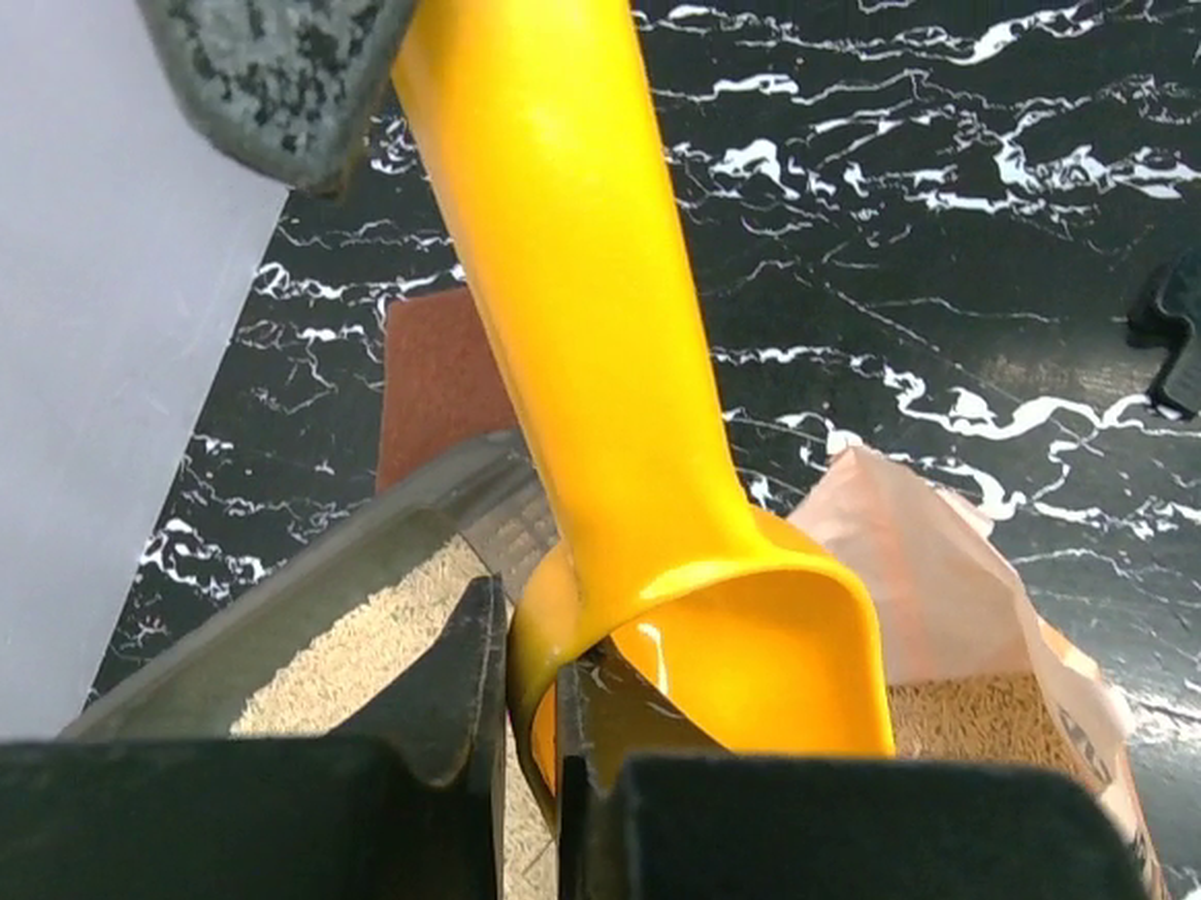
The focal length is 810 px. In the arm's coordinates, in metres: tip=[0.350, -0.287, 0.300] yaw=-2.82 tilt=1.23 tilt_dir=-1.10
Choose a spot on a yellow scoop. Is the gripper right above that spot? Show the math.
Yellow scoop: pixel (525, 98)
Going straight down, the gripper lands at: (755, 716)
Offset right in the picture ≈ 0.031 m (measured parallel to the ground, though from here the point appears left of the landing spot)
Offset up in the picture ≈ 0.035 m
Picture right, in the arm's axes = (cos(yaw), sin(yaw)) = (cos(-2.82), sin(-2.82)) = (-0.949, -0.316)
Picture up, in the arm's axes = (-sin(yaw), cos(yaw)) = (0.316, -0.949)
Move = offset right × picture right + offset up × picture up = 0.031 × (-0.949, -0.316) + 0.035 × (0.316, -0.949) = (-0.018, -0.043) m
Target = tip + move = (0.350, -0.287) + (-0.018, -0.043) = (0.332, -0.330) m
Distance to move = √((-0.018)² + (-0.043)²) = 0.047 m
Lined up (within 0.02 m)? 0.047 ≥ 0.02, so no
